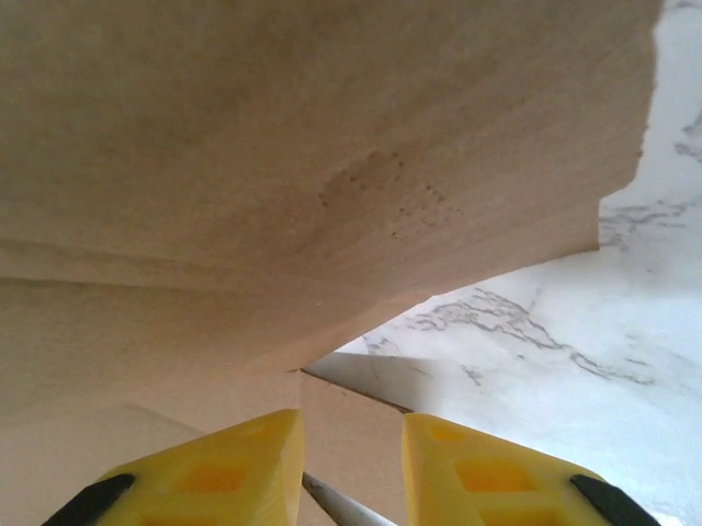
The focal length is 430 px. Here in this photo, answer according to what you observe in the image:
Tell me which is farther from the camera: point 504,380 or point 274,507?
point 504,380

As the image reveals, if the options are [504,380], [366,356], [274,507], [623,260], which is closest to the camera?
[274,507]

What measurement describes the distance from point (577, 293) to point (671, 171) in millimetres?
36

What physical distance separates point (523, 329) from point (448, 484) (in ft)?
0.24

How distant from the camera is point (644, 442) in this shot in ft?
0.38

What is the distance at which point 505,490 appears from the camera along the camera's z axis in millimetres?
71

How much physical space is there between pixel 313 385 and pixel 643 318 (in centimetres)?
11.0

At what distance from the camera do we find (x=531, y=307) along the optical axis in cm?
12.2

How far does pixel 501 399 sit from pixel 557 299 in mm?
36

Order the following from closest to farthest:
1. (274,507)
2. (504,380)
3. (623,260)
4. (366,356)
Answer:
(274,507), (623,260), (504,380), (366,356)

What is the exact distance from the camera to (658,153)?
0.335 feet

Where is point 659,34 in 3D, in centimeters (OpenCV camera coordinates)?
(7.1, -5.3, 9.8)

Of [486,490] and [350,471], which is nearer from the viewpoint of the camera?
[486,490]

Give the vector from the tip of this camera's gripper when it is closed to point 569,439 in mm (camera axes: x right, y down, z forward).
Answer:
(63, 14, 30)

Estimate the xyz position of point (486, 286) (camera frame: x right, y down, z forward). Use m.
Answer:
(0.040, 0.006, 0.127)

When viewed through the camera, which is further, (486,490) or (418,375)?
(418,375)

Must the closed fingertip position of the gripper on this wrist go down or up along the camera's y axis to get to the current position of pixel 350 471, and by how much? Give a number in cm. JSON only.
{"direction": "down", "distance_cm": 4.1}

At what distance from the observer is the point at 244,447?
74 mm

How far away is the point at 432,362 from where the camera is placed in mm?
140

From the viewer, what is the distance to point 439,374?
0.458 feet

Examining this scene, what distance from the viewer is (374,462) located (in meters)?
0.15

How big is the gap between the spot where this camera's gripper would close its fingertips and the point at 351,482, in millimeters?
80

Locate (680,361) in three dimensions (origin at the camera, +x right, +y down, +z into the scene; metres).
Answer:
(0.083, 0.024, 0.107)

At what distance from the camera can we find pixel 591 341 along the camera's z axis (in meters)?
0.12

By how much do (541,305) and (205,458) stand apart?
9.5 cm

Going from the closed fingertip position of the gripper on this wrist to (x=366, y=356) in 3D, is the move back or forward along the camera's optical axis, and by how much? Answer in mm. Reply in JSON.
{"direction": "forward", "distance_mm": 59}

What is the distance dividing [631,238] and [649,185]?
13 millimetres
